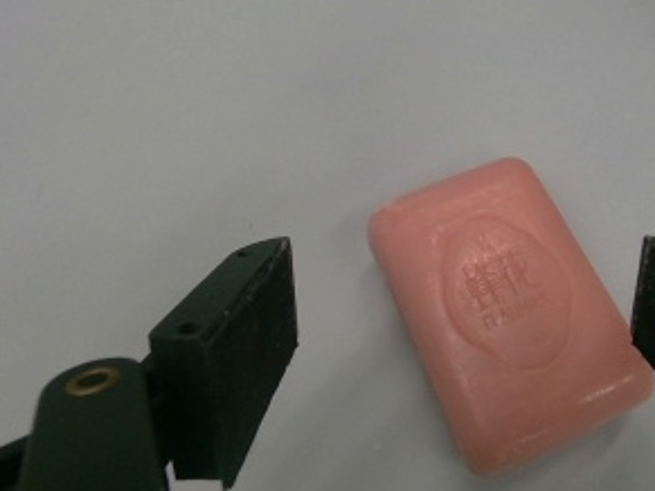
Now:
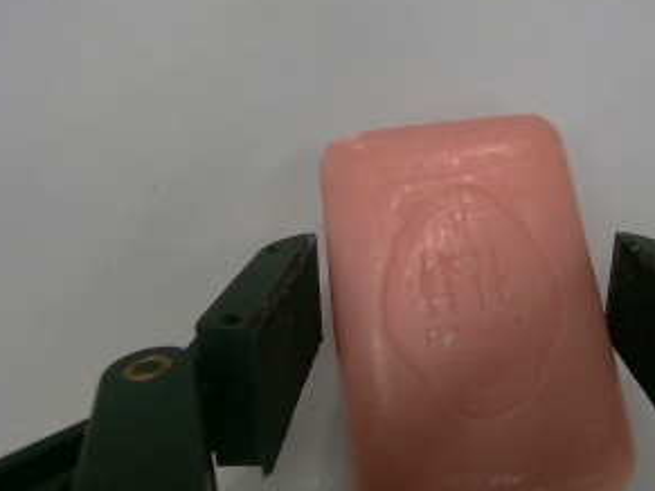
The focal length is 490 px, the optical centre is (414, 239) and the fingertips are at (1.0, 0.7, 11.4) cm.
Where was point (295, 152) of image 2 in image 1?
[344, 222]
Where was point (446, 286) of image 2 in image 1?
[486, 286]
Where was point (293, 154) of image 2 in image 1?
[343, 223]
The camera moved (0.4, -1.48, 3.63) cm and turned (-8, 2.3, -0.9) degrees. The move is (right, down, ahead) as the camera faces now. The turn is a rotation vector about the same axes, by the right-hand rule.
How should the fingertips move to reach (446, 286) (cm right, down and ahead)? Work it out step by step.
In image 1: (486, 286)
Lens distortion: small
With the camera's turn undone = (486, 286) rotated by (8, -2.3, 0.9) degrees = (466, 218)
Disparity in y = 218 − 286 = -68 px
Pixels from centre = 218 − 239 = -21 px
Depth = (focal length × move down − pixels from centre × move ahead) / disparity = (490 × (-1.48) − (-21) × 3.63) / (-68) = (-725.2 − (-76.23)) / (-68) = -648.97 / (-68) = 9.5 cm
Right of the camera = (x − centre x) × depth / focal length = (446 − 414) × 9.5 / 490 = 0.6 cm
Down from the camera = (y − centre y) × depth / focal length = (286 − 239) × 9.5 / 490 = 0.9 cm
From the fingertips = (right, down, depth) − fingertips = (0.6, 0.9, 9.5) − (1.0, 0.7, 11.4) = (-0.4, 0.2, -1.9) cm
Between the fingers? yes
